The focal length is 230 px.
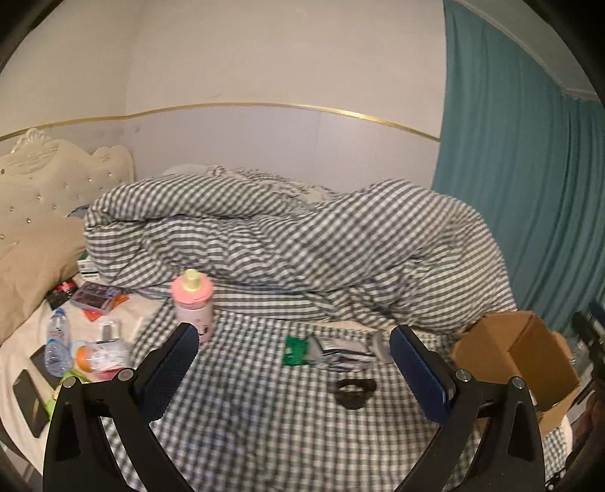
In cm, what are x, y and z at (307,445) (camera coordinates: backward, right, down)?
(-27.5, 2.2, 28.8)

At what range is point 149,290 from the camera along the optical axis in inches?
19.93

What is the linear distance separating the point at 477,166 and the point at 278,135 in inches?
50.96

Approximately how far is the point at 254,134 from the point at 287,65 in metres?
0.458

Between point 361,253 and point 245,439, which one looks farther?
point 361,253

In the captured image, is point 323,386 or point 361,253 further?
point 361,253

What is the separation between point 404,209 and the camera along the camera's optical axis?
1.455 feet

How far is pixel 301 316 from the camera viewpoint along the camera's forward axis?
1.736ft

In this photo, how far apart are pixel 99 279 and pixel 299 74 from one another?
51.00 inches

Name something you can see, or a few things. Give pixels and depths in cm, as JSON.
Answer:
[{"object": "checked sheet", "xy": [246, 397], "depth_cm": 34.4}]

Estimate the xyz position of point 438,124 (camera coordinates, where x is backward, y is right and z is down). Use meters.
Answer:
(-0.990, 0.841, -0.780)

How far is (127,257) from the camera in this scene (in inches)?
18.69

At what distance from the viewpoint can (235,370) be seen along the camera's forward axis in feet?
1.290

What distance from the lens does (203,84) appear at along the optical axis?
101.1 cm

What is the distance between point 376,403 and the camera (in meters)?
0.352

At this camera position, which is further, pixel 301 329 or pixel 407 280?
pixel 301 329

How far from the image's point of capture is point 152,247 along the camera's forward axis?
0.491 metres

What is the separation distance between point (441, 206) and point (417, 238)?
4.84 inches
